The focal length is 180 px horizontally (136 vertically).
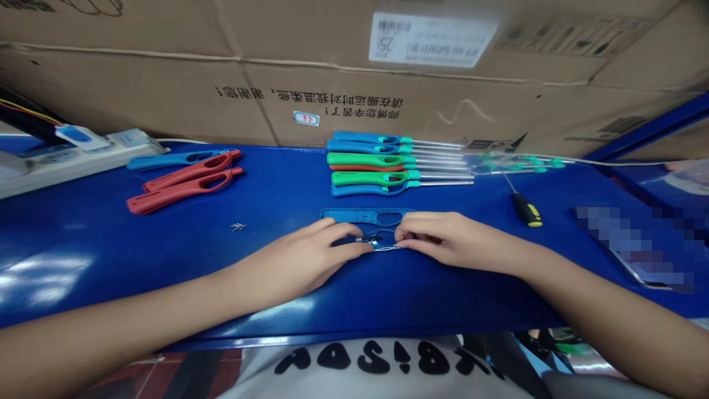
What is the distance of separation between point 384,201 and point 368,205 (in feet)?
0.099

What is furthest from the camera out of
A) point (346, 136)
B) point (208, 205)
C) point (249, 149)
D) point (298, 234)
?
point (249, 149)

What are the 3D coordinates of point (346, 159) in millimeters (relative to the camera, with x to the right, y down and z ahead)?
(-22, -83, 279)

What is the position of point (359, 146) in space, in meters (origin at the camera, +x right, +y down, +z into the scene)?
(-0.001, -0.124, 0.316)

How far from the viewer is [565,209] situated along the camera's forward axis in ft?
1.053

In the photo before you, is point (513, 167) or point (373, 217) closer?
point (373, 217)

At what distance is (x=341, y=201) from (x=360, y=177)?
0.194ft

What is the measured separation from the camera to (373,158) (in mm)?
292

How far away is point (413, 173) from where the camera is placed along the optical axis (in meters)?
0.317

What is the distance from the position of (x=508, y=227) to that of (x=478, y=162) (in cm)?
19.0

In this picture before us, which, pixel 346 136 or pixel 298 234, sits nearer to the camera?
pixel 298 234

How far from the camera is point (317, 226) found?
19.7cm

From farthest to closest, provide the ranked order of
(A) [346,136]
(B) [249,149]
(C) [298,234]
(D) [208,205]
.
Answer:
(B) [249,149] > (A) [346,136] > (D) [208,205] > (C) [298,234]

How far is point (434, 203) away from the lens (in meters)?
0.305

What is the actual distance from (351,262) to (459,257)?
12.4 cm

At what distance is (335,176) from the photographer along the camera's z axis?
28.4 centimetres

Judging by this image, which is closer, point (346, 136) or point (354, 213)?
point (354, 213)

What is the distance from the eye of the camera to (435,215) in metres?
0.198

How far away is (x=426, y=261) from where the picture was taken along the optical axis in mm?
224

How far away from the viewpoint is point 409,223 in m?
0.207

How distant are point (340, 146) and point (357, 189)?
0.107 m

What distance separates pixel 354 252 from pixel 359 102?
0.987ft

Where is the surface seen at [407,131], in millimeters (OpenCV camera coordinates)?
(94, -177, 350)
